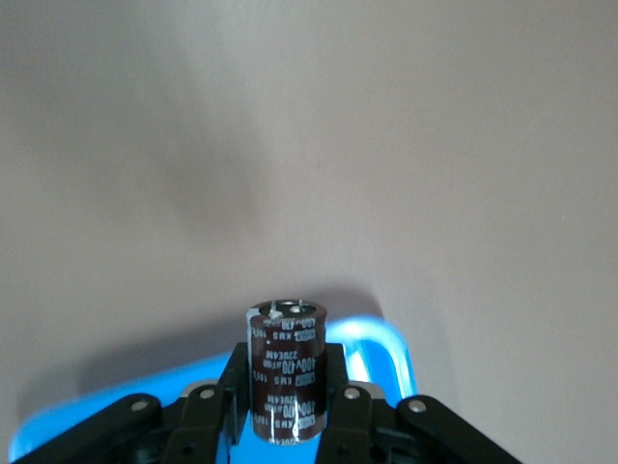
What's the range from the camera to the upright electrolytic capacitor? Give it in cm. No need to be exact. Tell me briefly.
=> Approximately 13 cm.
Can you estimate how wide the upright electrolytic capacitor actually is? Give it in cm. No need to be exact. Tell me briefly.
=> About 3 cm, judging by the image.
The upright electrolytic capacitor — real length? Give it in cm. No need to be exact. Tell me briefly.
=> It's about 5 cm long.
